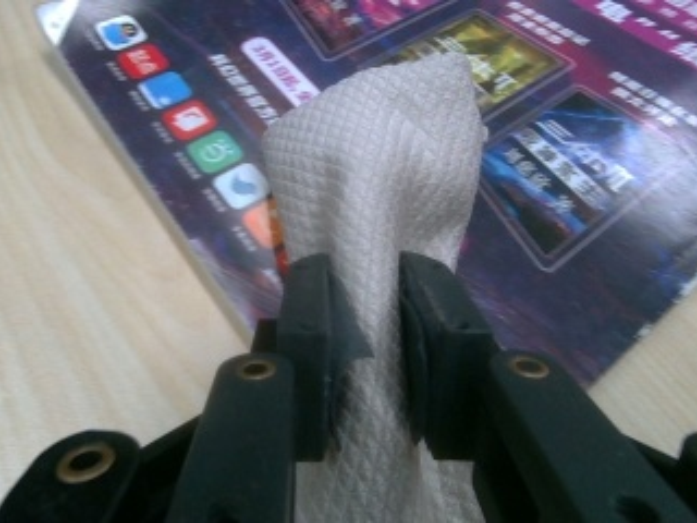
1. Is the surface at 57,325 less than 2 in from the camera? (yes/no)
No
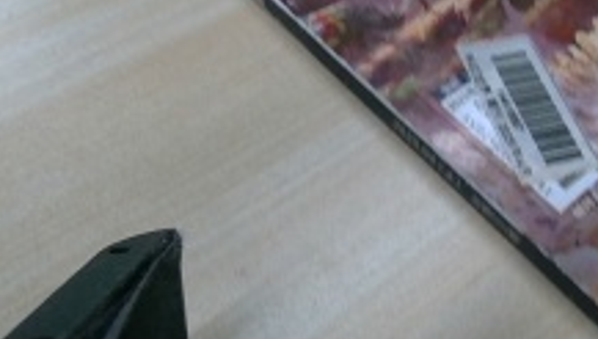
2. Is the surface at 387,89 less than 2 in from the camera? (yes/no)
No
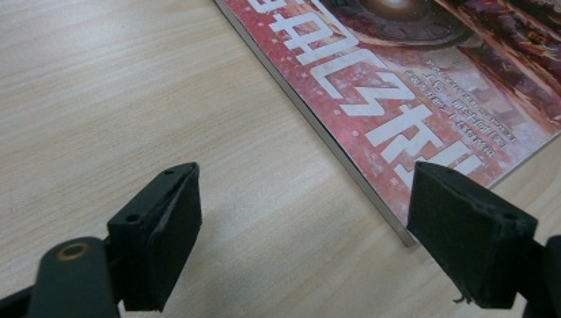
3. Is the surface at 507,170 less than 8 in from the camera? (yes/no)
Yes
